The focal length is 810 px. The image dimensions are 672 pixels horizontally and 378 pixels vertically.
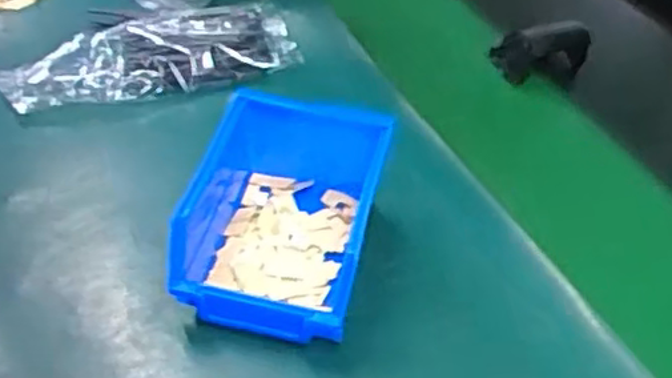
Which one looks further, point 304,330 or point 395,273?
point 395,273

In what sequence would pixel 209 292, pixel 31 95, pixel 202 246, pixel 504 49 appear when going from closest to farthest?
pixel 209 292, pixel 202 246, pixel 31 95, pixel 504 49

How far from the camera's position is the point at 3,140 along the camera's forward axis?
1.975ft

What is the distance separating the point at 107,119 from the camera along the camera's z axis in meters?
0.622

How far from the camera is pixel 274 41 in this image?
2.183 feet

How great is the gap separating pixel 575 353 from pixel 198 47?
367 mm

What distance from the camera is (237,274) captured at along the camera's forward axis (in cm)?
51.7

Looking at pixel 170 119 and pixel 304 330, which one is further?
pixel 170 119

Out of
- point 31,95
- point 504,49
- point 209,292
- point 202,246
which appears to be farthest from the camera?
point 504,49

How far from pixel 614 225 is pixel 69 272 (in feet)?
1.240

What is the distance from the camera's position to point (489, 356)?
0.496 m

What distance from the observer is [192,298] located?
18.73 inches

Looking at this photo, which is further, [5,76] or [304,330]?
[5,76]

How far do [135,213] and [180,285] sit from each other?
111 mm

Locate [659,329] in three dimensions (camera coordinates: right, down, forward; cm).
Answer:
(21.4, 9.3, 53.4)

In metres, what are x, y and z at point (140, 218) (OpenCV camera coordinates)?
(-0.134, 0.021, 0.558)

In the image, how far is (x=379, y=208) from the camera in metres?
0.559

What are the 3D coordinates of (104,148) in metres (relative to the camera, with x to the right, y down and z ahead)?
(-0.173, -0.030, 0.607)

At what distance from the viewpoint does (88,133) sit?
61.4cm

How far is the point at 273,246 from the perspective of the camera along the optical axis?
53.2 centimetres

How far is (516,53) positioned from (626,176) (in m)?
0.145

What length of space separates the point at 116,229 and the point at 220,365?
0.421 ft

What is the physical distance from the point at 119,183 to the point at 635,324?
14.59 inches
